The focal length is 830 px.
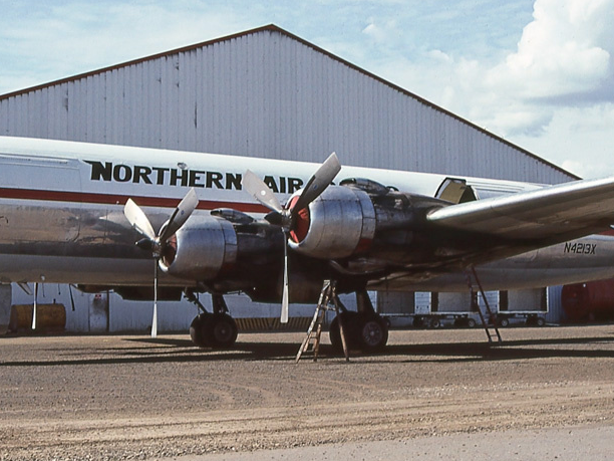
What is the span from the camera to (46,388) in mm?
11041

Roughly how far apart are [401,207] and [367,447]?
32.4ft

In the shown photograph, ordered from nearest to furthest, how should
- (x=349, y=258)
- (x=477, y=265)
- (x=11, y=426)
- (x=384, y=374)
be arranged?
(x=11, y=426), (x=384, y=374), (x=349, y=258), (x=477, y=265)

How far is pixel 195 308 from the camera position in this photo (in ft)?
114

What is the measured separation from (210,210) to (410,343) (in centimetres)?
720

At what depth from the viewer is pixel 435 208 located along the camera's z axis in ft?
56.1

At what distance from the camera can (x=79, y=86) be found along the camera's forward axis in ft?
106

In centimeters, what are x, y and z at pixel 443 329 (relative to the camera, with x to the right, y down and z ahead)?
(568, 415, 3540)

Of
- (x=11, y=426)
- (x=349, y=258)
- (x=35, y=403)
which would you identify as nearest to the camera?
(x=11, y=426)

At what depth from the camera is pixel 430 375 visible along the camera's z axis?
42.9 ft

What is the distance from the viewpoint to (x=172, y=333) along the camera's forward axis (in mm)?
30435

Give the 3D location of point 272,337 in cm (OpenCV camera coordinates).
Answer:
(-113, 347, 2692)

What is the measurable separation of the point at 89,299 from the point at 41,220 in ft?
56.6

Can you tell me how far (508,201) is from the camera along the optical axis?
1627 cm

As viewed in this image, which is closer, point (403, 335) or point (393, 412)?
point (393, 412)

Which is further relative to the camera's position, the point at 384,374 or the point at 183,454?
the point at 384,374

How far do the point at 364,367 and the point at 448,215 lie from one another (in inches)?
153

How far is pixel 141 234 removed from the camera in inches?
676

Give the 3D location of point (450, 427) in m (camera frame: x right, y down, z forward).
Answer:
(1.37, 1.88, 8.12)

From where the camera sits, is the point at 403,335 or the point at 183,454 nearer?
the point at 183,454

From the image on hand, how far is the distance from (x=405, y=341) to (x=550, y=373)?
10.7 m

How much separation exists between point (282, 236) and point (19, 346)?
9.43 meters

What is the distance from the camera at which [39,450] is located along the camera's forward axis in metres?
6.80
